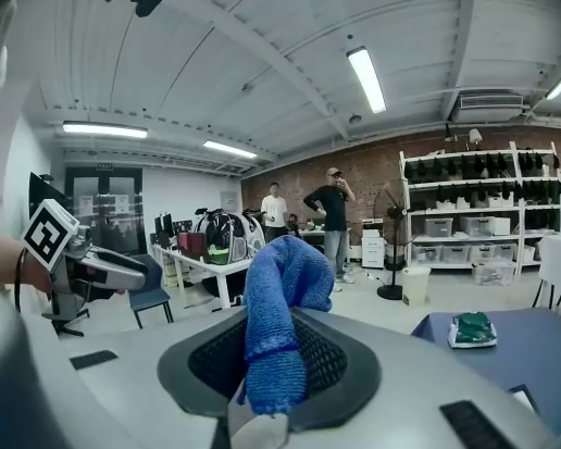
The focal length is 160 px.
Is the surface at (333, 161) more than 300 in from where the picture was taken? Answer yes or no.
No
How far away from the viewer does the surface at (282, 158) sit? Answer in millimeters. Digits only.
4518
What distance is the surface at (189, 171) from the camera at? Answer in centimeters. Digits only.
430.6
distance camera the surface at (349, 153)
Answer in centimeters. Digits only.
340.2
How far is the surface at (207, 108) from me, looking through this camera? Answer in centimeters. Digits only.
217.6
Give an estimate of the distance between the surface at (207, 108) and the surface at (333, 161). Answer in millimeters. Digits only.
2822
